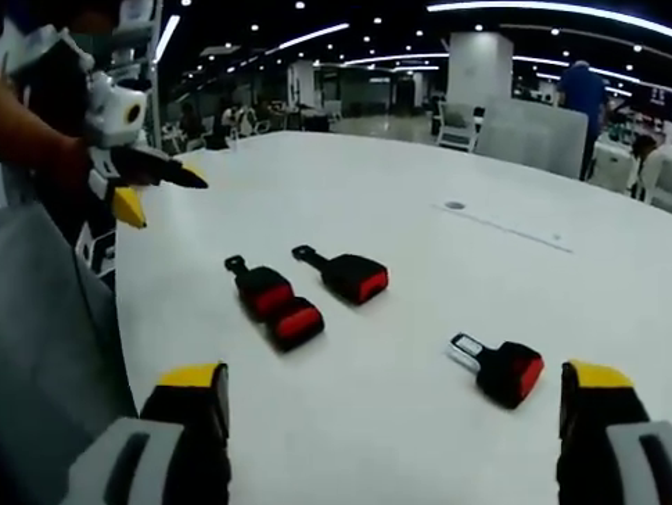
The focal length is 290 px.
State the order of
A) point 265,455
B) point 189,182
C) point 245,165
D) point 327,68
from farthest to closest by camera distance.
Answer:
point 327,68 → point 245,165 → point 189,182 → point 265,455

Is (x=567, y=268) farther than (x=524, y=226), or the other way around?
(x=524, y=226)

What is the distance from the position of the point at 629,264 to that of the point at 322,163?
34.61 inches

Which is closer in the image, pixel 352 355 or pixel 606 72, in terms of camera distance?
pixel 352 355

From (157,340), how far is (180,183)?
0.18 meters

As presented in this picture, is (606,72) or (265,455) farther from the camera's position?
(606,72)

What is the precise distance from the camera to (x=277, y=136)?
1639 millimetres

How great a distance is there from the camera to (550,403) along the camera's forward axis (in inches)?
6.77

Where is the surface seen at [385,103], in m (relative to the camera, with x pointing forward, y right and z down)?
(5.690, 0.997, -3.231)

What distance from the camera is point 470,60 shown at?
13.035ft

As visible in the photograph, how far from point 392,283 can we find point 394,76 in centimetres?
647.2

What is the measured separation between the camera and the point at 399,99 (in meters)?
5.54

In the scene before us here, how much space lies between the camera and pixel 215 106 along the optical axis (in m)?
5.80

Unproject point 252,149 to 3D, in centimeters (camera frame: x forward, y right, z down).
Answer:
(128.5, -40.6, -47.7)

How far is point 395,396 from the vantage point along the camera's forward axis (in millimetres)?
213

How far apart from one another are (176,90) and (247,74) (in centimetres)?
176.1

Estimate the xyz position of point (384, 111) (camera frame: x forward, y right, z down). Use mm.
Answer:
(5740, 974, -3041)

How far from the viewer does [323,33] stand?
5002 mm

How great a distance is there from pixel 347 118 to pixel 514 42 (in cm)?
404.0

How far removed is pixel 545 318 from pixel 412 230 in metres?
0.26

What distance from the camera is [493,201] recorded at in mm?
573

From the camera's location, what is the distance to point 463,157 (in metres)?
0.98

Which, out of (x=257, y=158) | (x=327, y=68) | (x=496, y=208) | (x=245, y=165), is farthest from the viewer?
(x=327, y=68)
